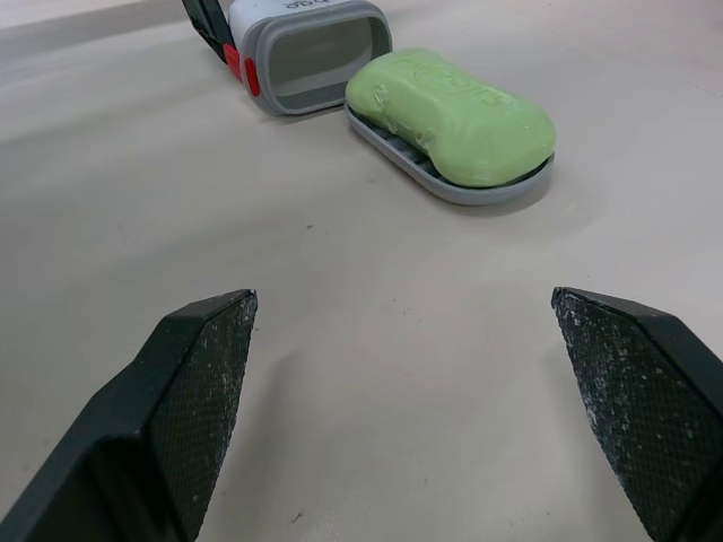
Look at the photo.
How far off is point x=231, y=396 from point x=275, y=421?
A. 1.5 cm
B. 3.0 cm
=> B
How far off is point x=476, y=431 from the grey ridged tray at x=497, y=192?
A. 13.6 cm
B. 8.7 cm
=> B
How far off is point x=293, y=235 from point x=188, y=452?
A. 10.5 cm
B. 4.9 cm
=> A
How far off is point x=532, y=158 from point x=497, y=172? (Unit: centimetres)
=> 1.6 cm
